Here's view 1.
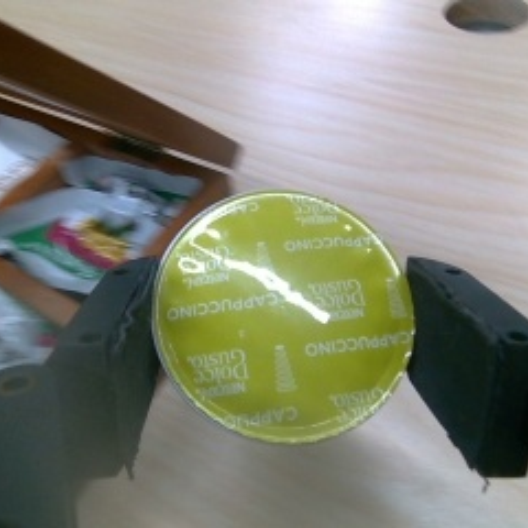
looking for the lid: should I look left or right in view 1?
left
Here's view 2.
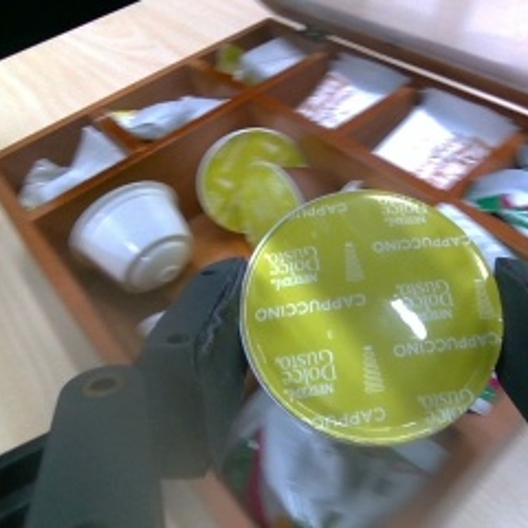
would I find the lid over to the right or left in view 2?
right
